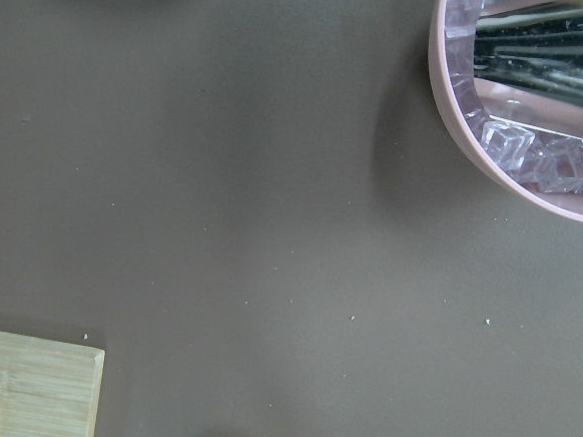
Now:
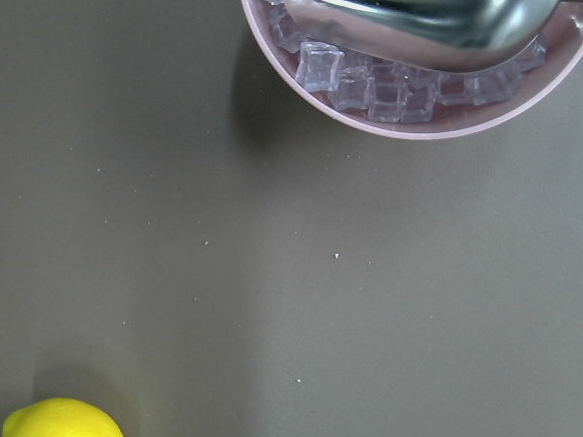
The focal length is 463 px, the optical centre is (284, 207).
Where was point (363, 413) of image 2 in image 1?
out of view
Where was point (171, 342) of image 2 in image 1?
[320, 422]
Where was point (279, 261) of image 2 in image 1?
[429, 331]
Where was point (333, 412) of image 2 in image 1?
out of view
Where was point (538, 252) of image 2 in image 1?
out of view
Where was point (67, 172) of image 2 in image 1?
[202, 254]
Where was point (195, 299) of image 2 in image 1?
[344, 376]
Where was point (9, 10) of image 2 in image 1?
[130, 86]
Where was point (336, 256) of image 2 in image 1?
[487, 321]
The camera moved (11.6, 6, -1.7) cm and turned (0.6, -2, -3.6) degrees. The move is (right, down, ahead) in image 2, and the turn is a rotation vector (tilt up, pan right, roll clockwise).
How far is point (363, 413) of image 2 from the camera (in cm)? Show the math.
Same point in image 1: out of view, so can't triangulate
Depth by eye ~ 35.6 cm
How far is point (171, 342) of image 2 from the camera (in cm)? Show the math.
Same point in image 1: (320, 422)
Lens distortion: small
Corrected for the turn = (320, 422) rotated by (-0.6, 2, 3.6) degrees = (323, 431)
Parallax in x = 323 - 171 = 152 px
Pixels from centre = 323 - 284 = 39 px
Depth = (focal length * move right - pixels from centre * move ahead) / parallax = (463 * 11.6 - 39 * (-1.7)) / 152 = (5370.8 - (-66.3)) / 152 = 5437.1 / 152 = 35.8 cm
